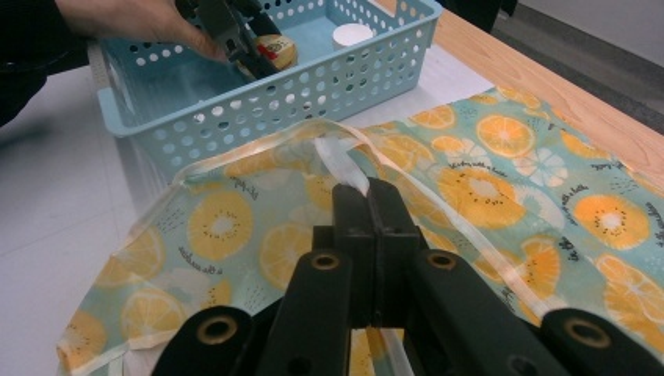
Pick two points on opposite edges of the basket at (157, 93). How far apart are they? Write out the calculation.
Actual span ≈ 28.2 cm
Edges: (104, 116), (432, 38)
Span in the image = √((432 - 104)² + (116 - 38)²) = 337 px
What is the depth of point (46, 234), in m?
0.283
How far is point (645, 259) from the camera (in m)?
0.235
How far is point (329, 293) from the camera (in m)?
0.061
